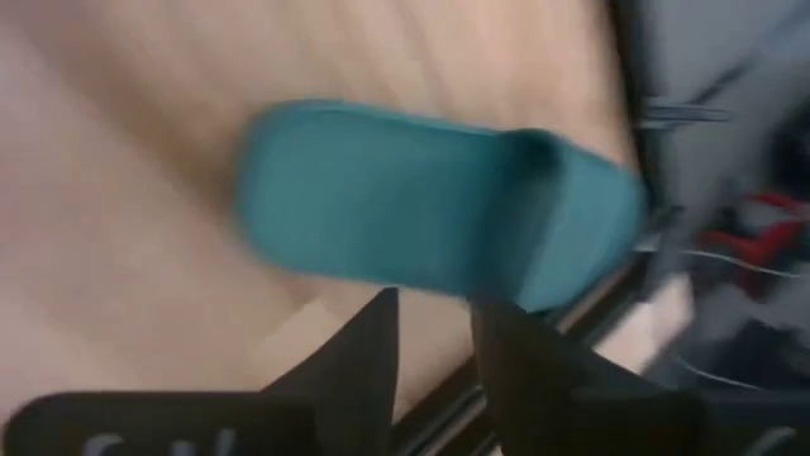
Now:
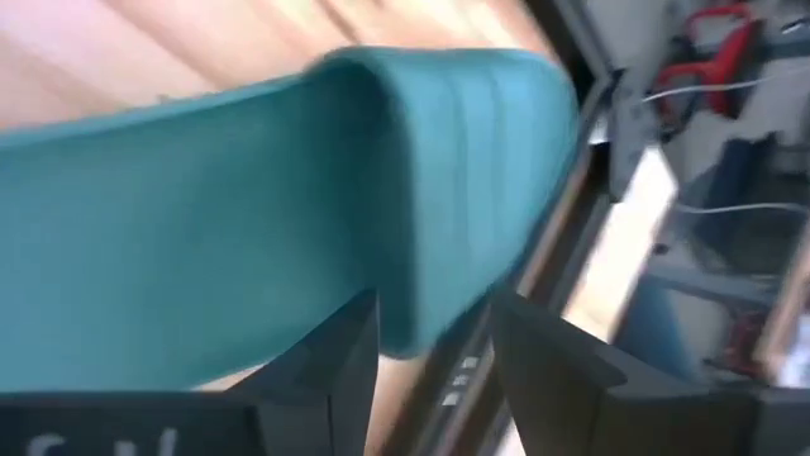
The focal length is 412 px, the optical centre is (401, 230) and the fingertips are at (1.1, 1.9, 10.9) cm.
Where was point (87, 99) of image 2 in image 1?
[388, 94]
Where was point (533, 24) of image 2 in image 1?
[633, 152]
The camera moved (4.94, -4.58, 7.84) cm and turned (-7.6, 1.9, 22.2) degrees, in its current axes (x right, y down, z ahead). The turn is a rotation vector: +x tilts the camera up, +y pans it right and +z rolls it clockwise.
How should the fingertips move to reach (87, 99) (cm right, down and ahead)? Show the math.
In image 1: (388, 94)
Lens distortion: small
Corrected for the turn = (388, 94) rotated by (7.6, -1.9, -22.2) degrees = (309, 50)
Disparity in x = 309 - 87 = 222 px
Pixels from centre = 309 - 401 = -92 px
Depth = (focal length × move right - pixels from centre × move ahead) / disparity = (412 × 4.94 - (-92) × 7.84) / 222 = (2035.28 - (-721.28)) / 222 = 2756.56 / 222 = 12.4 cm
Right of the camera ≈ -9.6 cm
Down from the camera ≈ -4.0 cm
Offset = (right, down, depth) - fingertips = (-9.6, -4.0, 12.4) - (1.1, 1.9, 10.9) = (-10.7, -5.9, 1.5) cm
Would closing now pinch that exact spot? no
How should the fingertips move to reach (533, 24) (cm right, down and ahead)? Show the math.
In image 1: (633, 152)
Lens distortion: small, but there's too little parallax to triangulate reliably
Depth by eye ≈ 22.3 cm
Right of the camera = (x - centre x) × depth / focal length = (533 - 401) × 22.3 / 412 = 7.1 cm
Down from the camera = (y - centre y) × depth / focal length = (24 - 230) × 22.3 / 412 = -11.2 cm
Offset = (right, down, depth) - fingertips = (7.1, -11.2, 22.3) - (1.1, 1.9, 10.9) = (6.0, -13.1, 11.4) cm
Would closing now pinch that exact spot? no
